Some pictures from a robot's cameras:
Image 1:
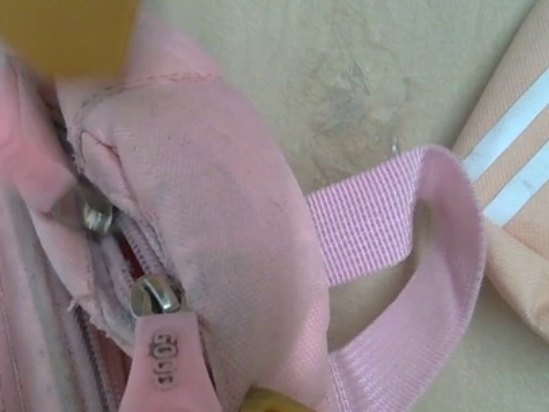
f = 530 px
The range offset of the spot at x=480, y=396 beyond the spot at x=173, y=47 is 5.2 cm.
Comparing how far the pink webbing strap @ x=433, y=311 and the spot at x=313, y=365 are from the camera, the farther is the pink webbing strap @ x=433, y=311.
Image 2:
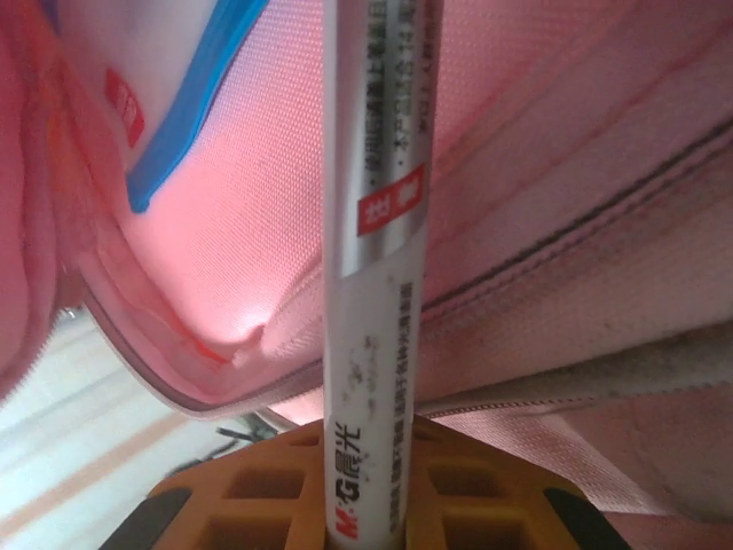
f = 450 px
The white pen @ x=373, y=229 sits 4.3 cm from the camera.
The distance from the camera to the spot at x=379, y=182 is 4.3 cm.
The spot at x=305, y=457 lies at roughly 7.2 cm from the camera.
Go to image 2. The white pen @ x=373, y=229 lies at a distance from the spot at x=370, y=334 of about 1.1 cm.
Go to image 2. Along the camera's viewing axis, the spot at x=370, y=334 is 4.6 cm out.
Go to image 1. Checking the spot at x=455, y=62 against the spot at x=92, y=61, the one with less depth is the spot at x=92, y=61.
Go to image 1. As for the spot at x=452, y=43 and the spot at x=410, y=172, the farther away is the spot at x=452, y=43.
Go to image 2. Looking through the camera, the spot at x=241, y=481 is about 6.8 cm away.
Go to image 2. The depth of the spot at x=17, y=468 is 63.5 cm.
